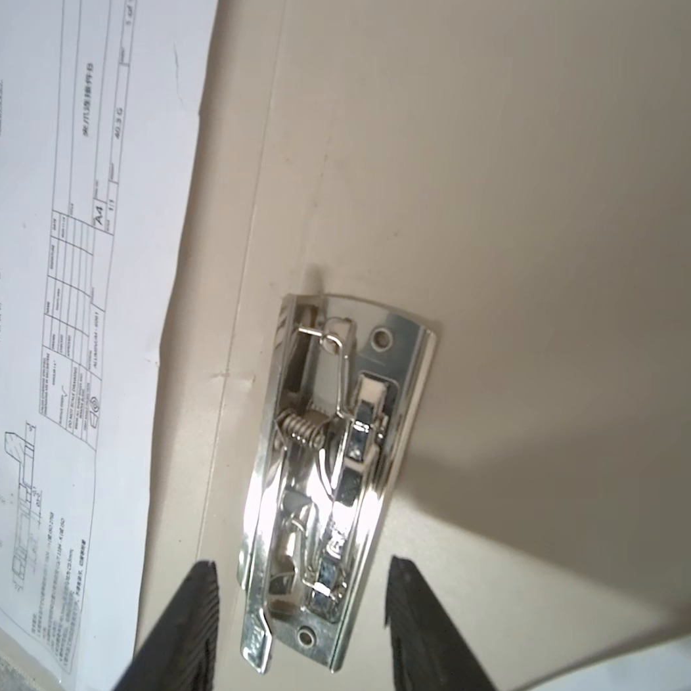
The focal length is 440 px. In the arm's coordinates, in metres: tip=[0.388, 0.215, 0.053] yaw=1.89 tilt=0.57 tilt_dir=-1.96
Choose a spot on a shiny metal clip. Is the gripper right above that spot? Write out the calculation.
Shiny metal clip: pixel (335, 477)
Going straight down, the gripper lands at: (344, 515)
Error right in the image ≈ -0.002 m
Error up in the image ≈ 0.010 m
Image right, in the arm's axes = (cos(yaw), sin(yaw)) = (cos(1.89), sin(1.89)) = (-0.314, 0.949)
Image up, in the arm's axes = (-sin(yaw), cos(yaw)) = (-0.949, -0.314)
Move = error right × image right + error up × image up = -0.002 × (-0.314, 0.949) + 0.010 × (-0.949, -0.314) = (-0.009, -0.005) m
New position = tip + move = (0.388, 0.215) + (-0.009, -0.005) = (0.379, 0.210) m
Length of the move = √((-0.009)² + (-0.005)²) = 0.010 m
Lined up (within 0.02 m)? 0.010 < 0.02, so yes
